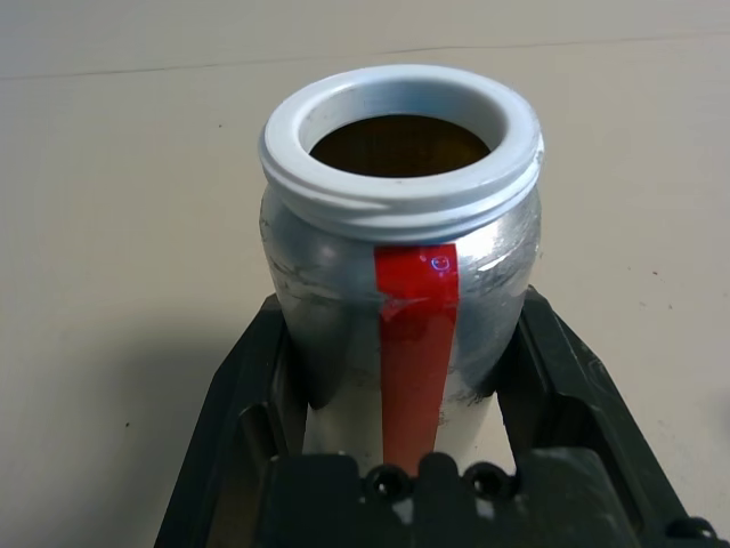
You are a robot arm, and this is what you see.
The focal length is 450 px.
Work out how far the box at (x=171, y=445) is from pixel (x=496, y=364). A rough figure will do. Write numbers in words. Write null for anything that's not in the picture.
null
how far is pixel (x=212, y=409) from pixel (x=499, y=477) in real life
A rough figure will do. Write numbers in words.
Five centimetres
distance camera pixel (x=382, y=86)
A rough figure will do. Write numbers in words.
Eight centimetres
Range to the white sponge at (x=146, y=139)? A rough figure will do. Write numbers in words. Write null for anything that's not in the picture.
null
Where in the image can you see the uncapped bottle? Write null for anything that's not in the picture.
(x=399, y=246)
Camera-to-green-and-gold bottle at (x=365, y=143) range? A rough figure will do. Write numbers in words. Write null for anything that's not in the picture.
null
